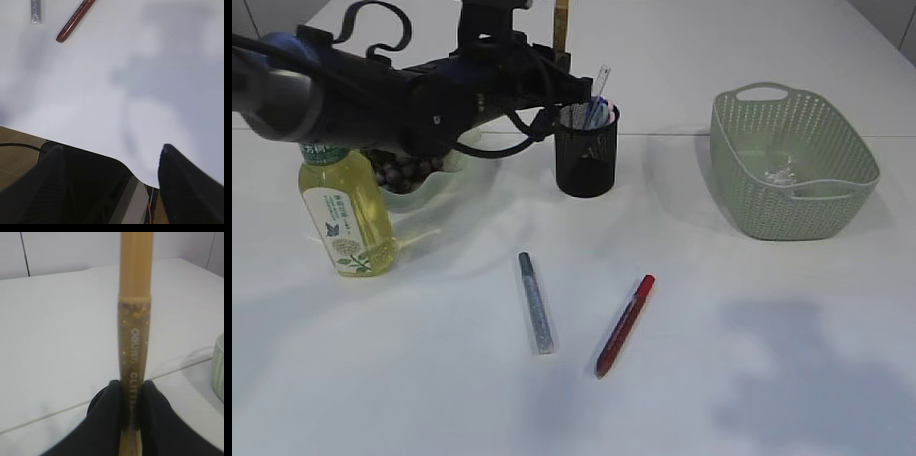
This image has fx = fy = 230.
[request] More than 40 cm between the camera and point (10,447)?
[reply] no
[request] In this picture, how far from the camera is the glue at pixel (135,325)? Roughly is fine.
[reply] 9 cm
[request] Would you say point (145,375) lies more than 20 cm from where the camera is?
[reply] yes
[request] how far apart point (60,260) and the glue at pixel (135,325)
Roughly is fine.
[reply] 79 cm
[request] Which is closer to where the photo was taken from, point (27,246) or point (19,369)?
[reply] point (19,369)
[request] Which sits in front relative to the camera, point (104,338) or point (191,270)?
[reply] point (104,338)
